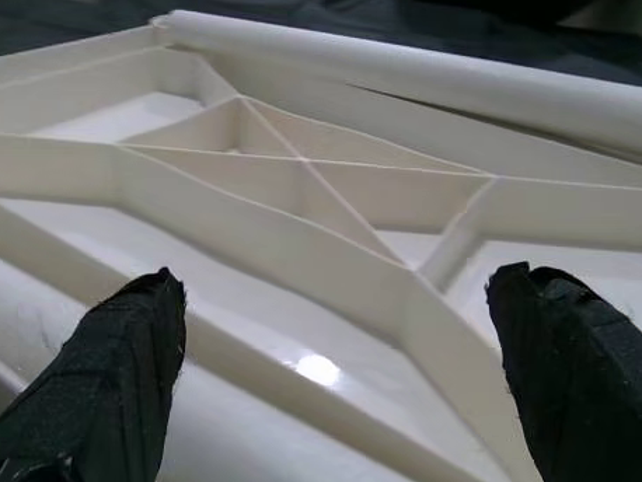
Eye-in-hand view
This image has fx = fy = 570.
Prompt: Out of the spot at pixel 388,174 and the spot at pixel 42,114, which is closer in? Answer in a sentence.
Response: Measured from the camera, the closer of the spot at pixel 388,174 and the spot at pixel 42,114 is the spot at pixel 388,174.

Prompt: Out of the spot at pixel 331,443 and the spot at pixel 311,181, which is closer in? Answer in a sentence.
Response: Measured from the camera, the closer of the spot at pixel 331,443 and the spot at pixel 311,181 is the spot at pixel 331,443.

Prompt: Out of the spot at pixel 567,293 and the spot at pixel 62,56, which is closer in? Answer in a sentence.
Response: Measured from the camera, the closer of the spot at pixel 567,293 and the spot at pixel 62,56 is the spot at pixel 567,293.

